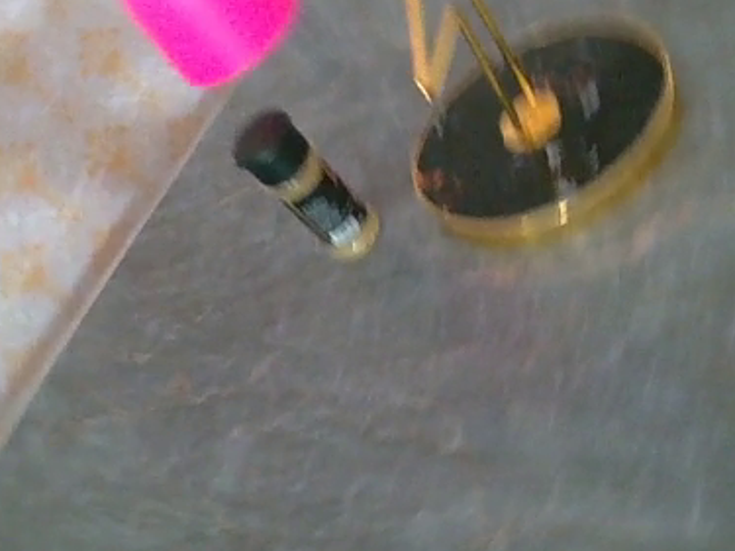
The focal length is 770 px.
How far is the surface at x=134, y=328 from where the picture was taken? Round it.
Around 60 centimeters
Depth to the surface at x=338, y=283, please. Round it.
Around 49 centimeters
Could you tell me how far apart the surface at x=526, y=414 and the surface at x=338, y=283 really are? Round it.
Around 17 centimeters
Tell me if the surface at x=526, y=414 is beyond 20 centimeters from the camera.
Yes
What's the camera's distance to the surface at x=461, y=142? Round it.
Around 47 centimeters
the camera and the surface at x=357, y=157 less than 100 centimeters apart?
Yes
